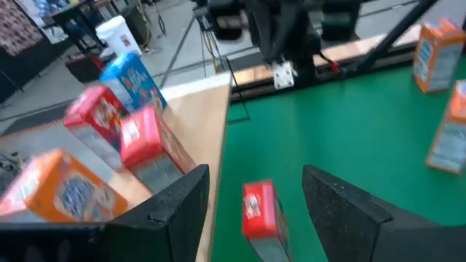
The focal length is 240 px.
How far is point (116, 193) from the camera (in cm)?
32.5
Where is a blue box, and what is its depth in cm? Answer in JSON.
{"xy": [125, 76], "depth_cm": 40.1}
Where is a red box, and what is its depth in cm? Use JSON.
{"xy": [96, 112], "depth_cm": 33.3}
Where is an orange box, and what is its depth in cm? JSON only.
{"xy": [57, 193], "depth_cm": 24.3}
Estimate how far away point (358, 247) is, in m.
0.066
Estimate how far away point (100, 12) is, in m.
3.593
